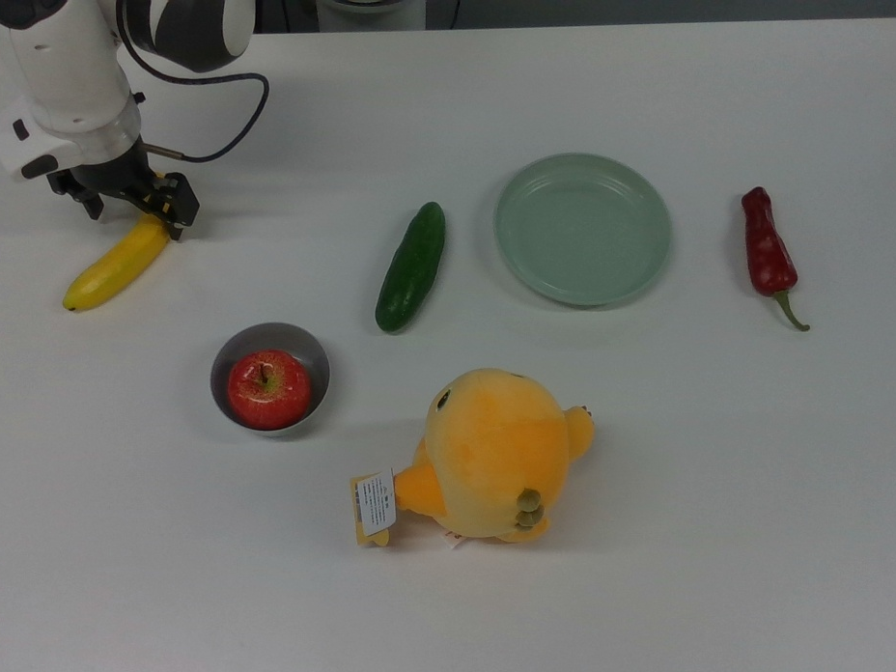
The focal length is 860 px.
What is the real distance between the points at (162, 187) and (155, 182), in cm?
0.8
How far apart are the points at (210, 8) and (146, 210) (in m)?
0.263
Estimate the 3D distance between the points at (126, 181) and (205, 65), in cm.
16.0
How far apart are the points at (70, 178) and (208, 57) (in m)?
0.276
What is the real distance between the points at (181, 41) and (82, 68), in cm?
8.2
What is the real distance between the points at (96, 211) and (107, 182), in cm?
13.8
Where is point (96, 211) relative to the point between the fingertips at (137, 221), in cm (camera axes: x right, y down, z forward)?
-4.2, -0.9, -1.0
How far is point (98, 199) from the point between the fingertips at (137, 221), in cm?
4.7
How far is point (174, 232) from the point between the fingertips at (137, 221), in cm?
5.4
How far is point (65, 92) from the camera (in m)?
0.694
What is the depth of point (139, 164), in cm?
83.5
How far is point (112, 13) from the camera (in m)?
0.713
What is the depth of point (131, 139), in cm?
79.1
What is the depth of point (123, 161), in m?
0.809
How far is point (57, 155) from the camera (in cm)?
75.9
